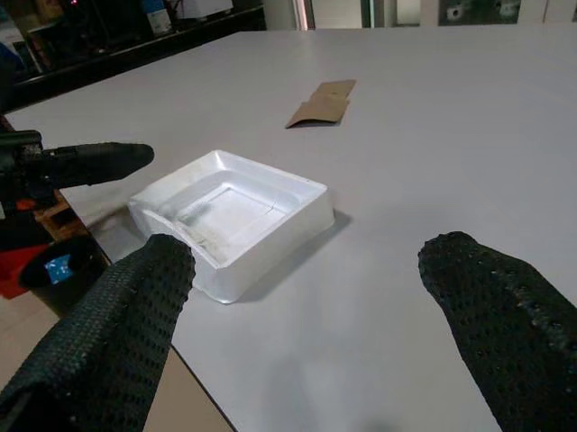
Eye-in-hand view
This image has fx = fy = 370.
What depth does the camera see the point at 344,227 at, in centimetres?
around 26.1 centimetres
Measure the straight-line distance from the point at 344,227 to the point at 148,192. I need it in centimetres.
around 17.2 centimetres
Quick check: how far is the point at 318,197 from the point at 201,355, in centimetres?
around 12.6 centimetres
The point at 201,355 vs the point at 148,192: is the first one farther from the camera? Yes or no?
no
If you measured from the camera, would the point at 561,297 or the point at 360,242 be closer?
the point at 561,297
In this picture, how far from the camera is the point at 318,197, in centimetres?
around 25.7 centimetres
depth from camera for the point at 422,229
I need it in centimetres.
around 24.3 centimetres
